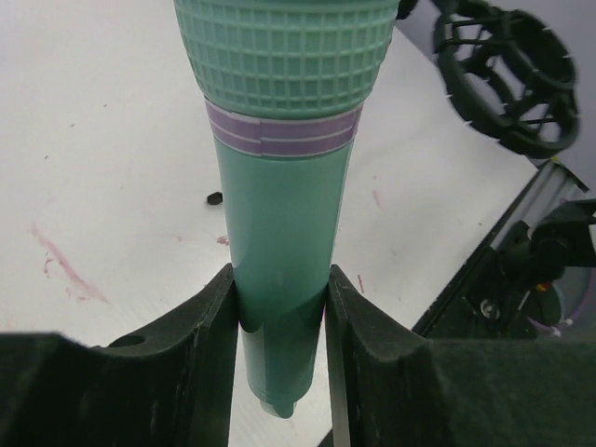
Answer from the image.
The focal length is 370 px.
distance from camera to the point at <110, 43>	49.3 centimeters
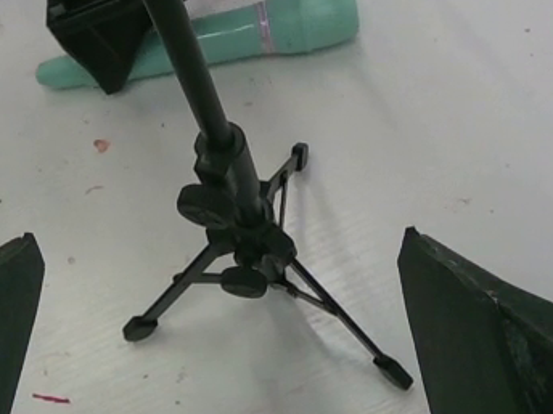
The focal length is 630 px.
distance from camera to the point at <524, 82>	42.1 centimeters
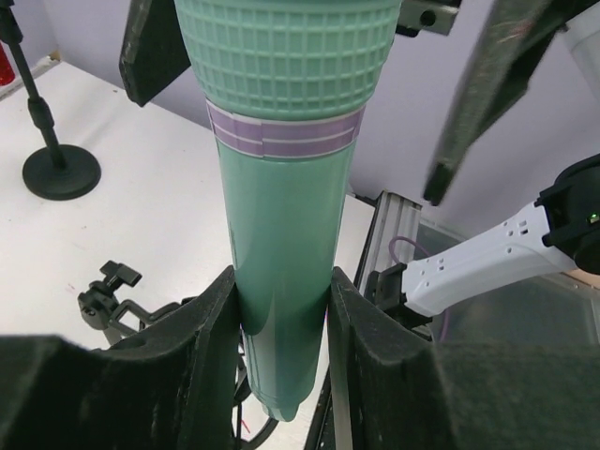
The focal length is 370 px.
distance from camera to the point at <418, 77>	58.6 centimeters
